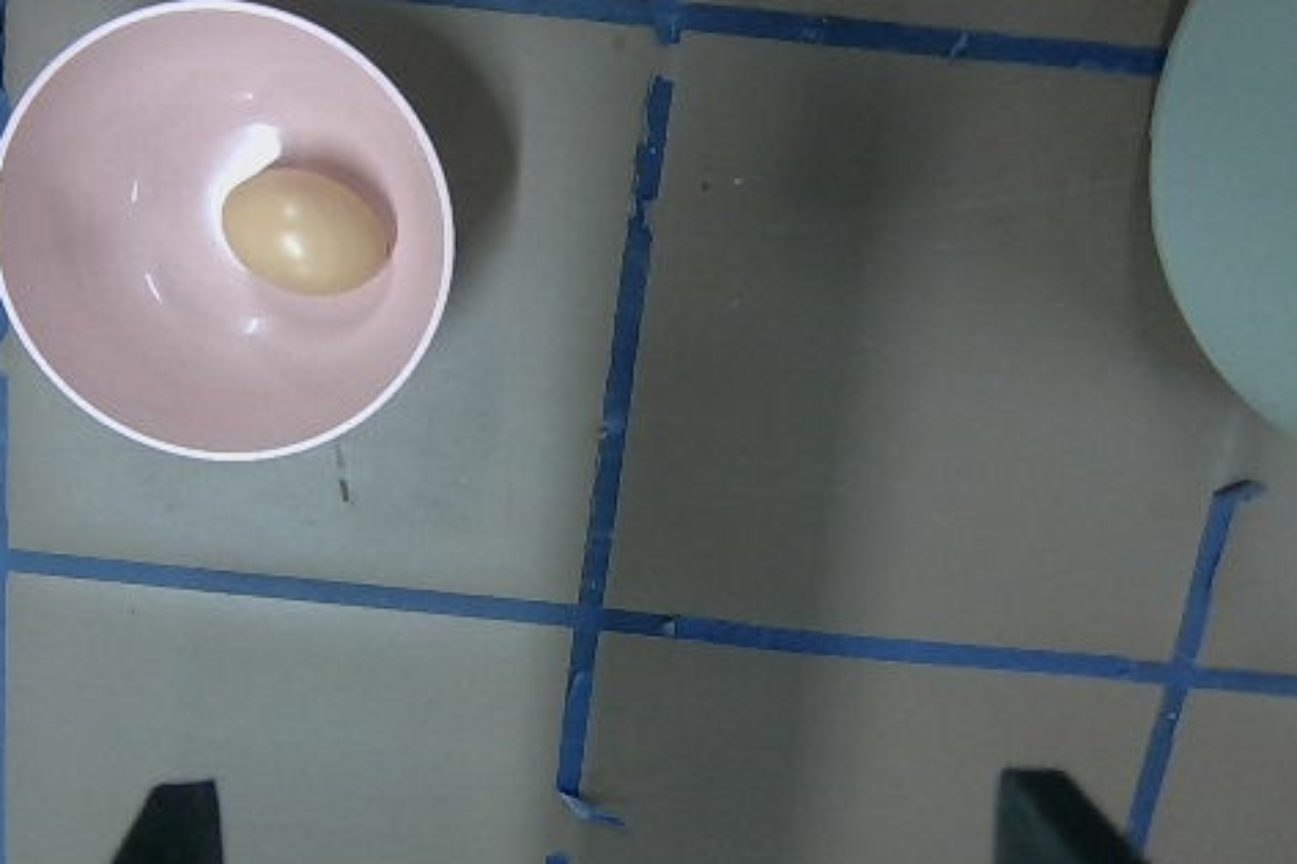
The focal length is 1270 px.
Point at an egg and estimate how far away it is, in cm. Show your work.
Location: (302, 229)
Edge pixels: (228, 194), (380, 270)
Span in pixels = √((380 − 228)² + (270 − 194)²) = 170 px
Physical span ≈ 5.9 cm
Distance from the camera = focal length × physical span / span in pixels = 1270 × 5.9 / 170 = 44.1 cm
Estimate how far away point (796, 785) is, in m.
0.530
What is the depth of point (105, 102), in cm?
43.0
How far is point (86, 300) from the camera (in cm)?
44.3
